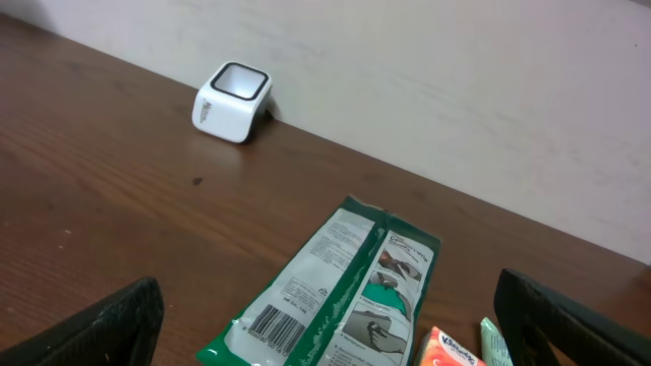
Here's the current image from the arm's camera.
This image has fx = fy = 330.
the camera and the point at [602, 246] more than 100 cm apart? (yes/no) No
